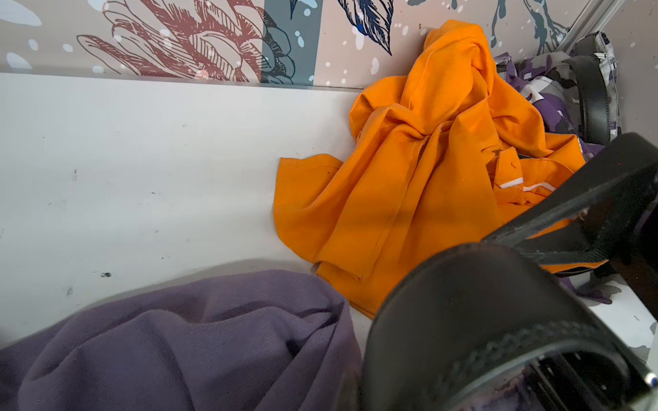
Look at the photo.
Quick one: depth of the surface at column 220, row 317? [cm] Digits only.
23.2
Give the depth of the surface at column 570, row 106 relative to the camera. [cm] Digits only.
51.8
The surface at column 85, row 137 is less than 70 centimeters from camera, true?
yes
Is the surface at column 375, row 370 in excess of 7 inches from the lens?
no
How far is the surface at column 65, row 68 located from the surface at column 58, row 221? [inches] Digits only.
9.8
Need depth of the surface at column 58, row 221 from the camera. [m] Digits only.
0.305
